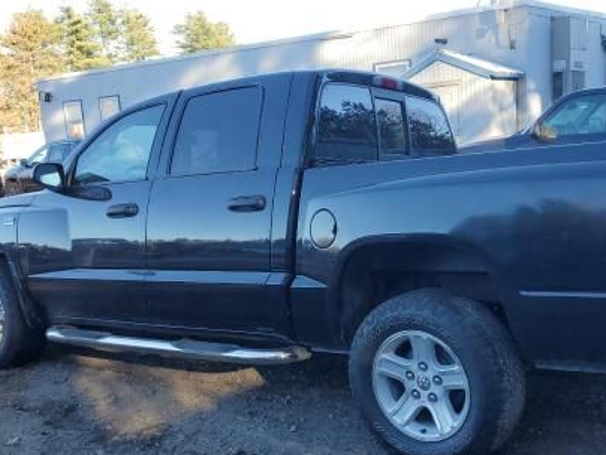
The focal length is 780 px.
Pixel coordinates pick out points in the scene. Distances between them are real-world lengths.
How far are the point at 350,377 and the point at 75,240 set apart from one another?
7.52ft

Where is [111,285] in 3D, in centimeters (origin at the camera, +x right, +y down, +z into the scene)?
(-119, 36, 492)

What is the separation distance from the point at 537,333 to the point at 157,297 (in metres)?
2.34

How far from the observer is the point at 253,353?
4.17 m

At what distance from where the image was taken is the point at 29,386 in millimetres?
5383

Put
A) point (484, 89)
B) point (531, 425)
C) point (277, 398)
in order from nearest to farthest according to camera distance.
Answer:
point (531, 425)
point (277, 398)
point (484, 89)

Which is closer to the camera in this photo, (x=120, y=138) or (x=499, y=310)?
(x=499, y=310)

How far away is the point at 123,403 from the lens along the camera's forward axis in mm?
4861

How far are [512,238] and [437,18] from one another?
52.2 ft

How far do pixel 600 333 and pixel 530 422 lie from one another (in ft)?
3.67

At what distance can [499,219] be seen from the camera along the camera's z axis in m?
3.24

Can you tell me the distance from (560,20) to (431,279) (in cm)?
1555

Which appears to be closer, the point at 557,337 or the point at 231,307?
the point at 557,337

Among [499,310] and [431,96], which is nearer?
[499,310]

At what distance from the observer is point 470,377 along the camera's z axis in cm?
331

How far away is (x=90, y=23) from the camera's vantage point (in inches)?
2927

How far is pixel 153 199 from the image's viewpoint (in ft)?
15.3

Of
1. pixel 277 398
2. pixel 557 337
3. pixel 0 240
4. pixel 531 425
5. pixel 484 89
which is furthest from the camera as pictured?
pixel 484 89

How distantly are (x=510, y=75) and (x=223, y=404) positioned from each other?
13791mm

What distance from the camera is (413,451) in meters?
3.53

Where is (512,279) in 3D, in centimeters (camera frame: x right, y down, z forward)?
(89, 22, 324)

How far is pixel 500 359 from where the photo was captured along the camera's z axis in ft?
10.8

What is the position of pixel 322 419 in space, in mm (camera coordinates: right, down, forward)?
(109, 1078, 4303)
